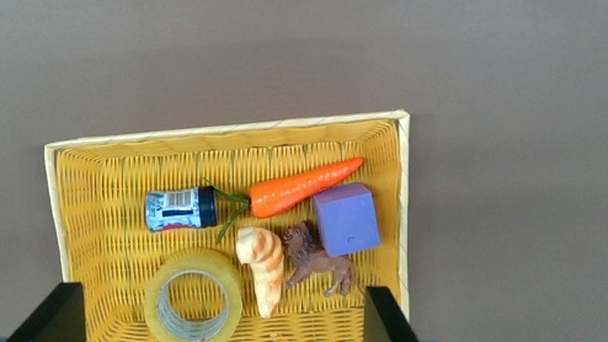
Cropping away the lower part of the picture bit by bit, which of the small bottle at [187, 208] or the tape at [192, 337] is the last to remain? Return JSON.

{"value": "the small bottle"}

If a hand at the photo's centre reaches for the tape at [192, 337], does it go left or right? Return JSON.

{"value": "left"}

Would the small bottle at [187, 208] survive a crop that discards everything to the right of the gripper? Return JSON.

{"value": "yes"}

